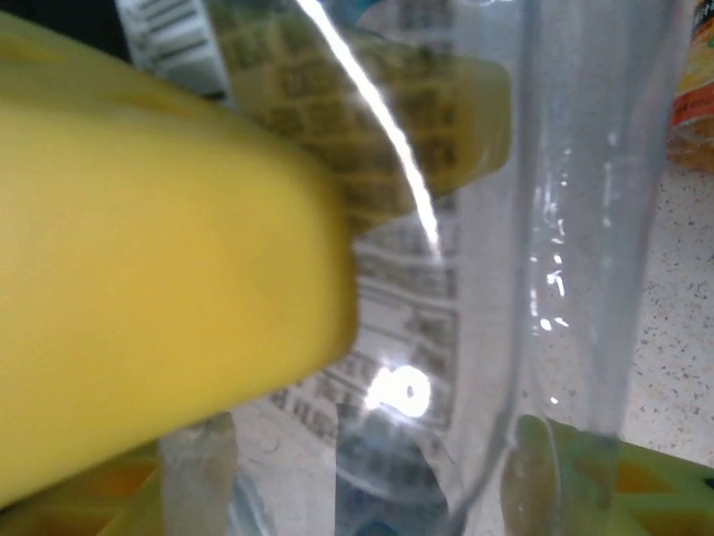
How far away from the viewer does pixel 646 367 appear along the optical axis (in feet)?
0.916

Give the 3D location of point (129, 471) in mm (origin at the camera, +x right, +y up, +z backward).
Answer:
(-38, -33, -72)

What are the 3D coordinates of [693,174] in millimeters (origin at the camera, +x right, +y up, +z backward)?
(239, 70, -308)

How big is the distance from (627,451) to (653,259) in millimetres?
283

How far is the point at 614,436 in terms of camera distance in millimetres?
275

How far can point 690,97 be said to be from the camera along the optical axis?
27.1 centimetres

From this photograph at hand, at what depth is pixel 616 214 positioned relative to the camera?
0.317 m

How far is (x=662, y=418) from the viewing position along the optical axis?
26.5cm

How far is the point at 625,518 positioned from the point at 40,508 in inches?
3.02

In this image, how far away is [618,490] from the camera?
0.071m

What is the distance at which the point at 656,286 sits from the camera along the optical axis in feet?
0.965

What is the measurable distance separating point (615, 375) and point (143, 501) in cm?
30.4

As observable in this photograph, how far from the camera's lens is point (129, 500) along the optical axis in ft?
0.197
